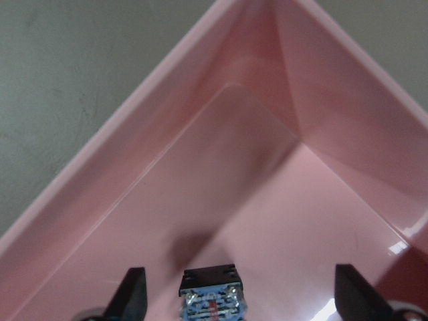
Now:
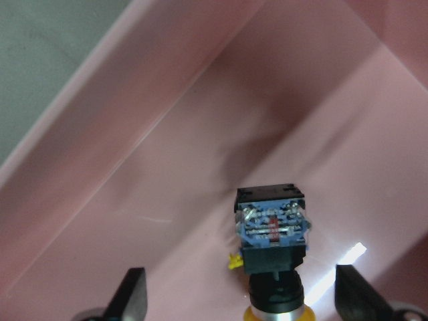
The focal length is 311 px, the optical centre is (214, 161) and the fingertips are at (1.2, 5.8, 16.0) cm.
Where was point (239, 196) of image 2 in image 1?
[183, 280]
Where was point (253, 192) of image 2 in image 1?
[197, 276]
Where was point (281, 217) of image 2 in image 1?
[220, 300]
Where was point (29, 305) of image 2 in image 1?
out of view
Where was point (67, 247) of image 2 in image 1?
out of view
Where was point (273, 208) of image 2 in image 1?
[212, 293]
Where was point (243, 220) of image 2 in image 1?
[185, 305]
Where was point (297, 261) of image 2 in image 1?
out of view
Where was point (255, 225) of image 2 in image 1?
[196, 309]
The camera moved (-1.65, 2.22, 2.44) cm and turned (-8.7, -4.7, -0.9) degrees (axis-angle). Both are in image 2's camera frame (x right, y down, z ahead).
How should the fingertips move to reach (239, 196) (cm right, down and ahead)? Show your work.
Match in image 1: (183, 280)
Lens distortion: small
Without the rotation = (183, 280) rotated by (8.7, 4.7, 0.9) degrees = (208, 228)
Parallax in y = 228 - 196 = 32 px
Pixels from centre = 228 - 161 = 67 px
Depth = (focal length × move down - pixels from centre × move ahead) / parallax = (311 × 2.22 - 67 × 2.44) / 32 = (690.42 - 163.48) / 32 = 526.94 / 32 = 16.5 cm
Right of the camera = (x - centre x) × depth / focal length = (239 - 214) × 16.5 / 311 = 1.3 cm
Down from the camera = (y - centre y) × depth / focal length = (196 - 161) × 16.5 / 311 = 1.9 cm
Offset = (right, down, depth) - fingertips = (1.3, 1.9, 16.5) - (1.2, 5.8, 16.0) = (0.1, -3.9, 0.5) cm
Between the fingers? no
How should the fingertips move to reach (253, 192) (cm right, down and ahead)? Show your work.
Match in image 1: (197, 276)
Lens distortion: small
Without the rotation = (197, 276) rotated by (8.7, 4.7, 0.9) degrees = (221, 225)
Parallax in y = 225 - 192 = 33 px
Pixels from centre = 225 - 161 = 64 px
Depth = (focal length × move down - pixels from centre × move ahead) / parallax = (311 × 2.22 - 64 × 2.44) / 33 = (690.42 - 156.16) / 33 = 534.26 / 33 = 16.2 cm
Right of the camera = (x - centre x) × depth / focal length = (253 - 214) × 16.2 / 311 = 2.0 cm
Down from the camera = (y - centre y) × depth / focal length = (192 - 161) × 16.2 / 311 = 1.6 cm
Offset = (right, down, depth) - fingertips = (2.0, 1.6, 16.2) - (1.2, 5.8, 16.0) = (0.8, -4.2, 0.2) cm
Between the fingers? no
